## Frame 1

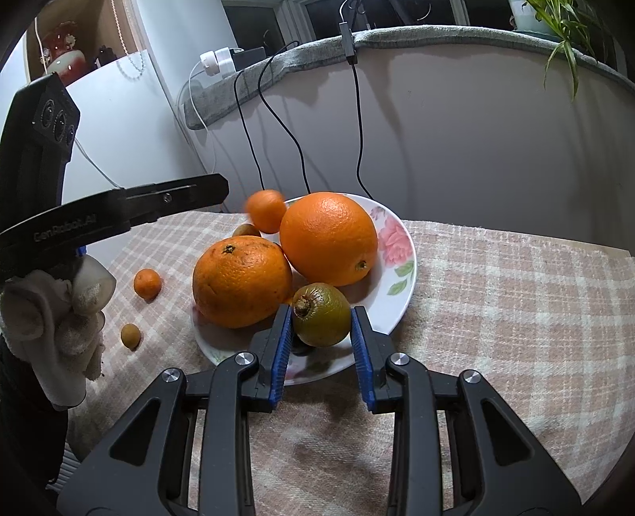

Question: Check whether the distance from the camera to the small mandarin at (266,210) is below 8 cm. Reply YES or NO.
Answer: NO

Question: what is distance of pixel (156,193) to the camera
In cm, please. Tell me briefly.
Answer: 9.9 cm, roughly.

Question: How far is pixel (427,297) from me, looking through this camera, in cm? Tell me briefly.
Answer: Close to 16.3 cm.

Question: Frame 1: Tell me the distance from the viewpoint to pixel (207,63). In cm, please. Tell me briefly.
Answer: Looks like 33.1 cm.

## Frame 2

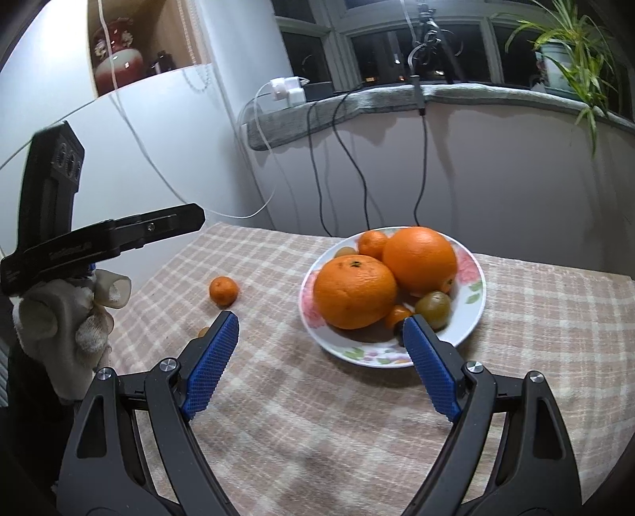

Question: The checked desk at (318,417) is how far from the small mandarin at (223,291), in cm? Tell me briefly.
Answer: Estimated: 19.3 cm.

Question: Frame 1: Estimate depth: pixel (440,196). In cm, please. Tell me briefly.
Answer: About 36.7 cm.

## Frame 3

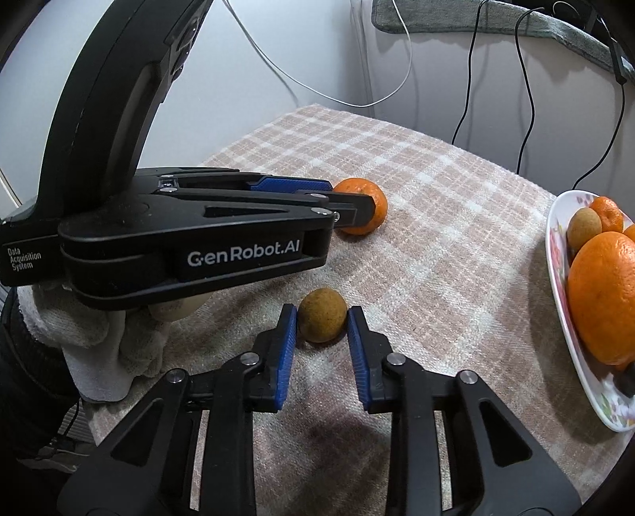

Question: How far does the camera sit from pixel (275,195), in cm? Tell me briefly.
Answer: 8.4 cm or so.

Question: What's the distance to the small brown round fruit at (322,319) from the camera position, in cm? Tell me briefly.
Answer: Roughly 11.2 cm from the viewpoint.

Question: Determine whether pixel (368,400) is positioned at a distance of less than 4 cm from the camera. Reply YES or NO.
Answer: NO

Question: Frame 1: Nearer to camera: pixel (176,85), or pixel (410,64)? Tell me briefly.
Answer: Pixel (410,64) is nearer.

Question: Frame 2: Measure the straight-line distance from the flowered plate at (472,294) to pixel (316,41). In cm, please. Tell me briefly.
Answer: 120.8 cm or so.

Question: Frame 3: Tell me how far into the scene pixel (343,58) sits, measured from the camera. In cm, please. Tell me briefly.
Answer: About 35.0 cm from the camera.

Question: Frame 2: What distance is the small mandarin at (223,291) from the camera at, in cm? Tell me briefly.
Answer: About 28.9 cm.

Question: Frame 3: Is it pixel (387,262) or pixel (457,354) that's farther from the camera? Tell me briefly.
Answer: Pixel (387,262) sits farther back.

